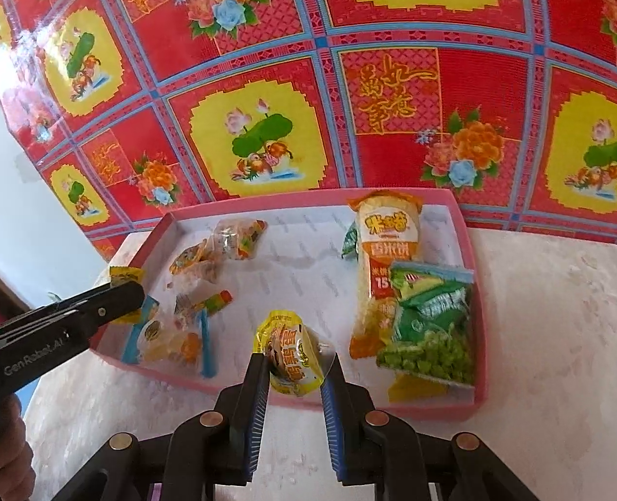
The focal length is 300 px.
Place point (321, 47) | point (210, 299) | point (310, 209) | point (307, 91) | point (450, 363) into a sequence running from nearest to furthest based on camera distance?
point (450, 363)
point (321, 47)
point (307, 91)
point (210, 299)
point (310, 209)

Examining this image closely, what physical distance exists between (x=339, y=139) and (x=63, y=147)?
331 millimetres

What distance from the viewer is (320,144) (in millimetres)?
225

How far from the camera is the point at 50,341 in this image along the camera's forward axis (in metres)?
0.08

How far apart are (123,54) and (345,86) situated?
0.19 m

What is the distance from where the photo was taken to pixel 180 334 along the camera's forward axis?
19.2 cm

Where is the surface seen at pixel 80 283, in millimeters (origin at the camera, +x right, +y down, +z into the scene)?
(-581, 66, 597)

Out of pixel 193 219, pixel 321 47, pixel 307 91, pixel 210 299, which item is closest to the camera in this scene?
pixel 321 47

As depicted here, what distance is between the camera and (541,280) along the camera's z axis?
0.18 metres

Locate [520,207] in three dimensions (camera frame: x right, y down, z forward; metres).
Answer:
(0.181, -0.042, 0.208)

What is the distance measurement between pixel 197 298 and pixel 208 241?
0.06 meters

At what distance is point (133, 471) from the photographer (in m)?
0.05

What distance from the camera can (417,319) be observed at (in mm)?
136

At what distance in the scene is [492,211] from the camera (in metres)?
0.22

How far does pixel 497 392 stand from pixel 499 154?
0.17m

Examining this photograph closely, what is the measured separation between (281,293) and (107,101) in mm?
250

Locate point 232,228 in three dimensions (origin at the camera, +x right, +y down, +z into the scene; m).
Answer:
(-0.066, -0.020, 0.258)

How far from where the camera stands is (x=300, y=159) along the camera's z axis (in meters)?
0.24

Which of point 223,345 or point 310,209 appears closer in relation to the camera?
point 223,345

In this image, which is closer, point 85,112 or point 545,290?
point 545,290

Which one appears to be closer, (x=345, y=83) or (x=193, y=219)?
(x=345, y=83)

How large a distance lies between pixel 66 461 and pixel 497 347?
34.2 centimetres

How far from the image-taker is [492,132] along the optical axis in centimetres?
17.6
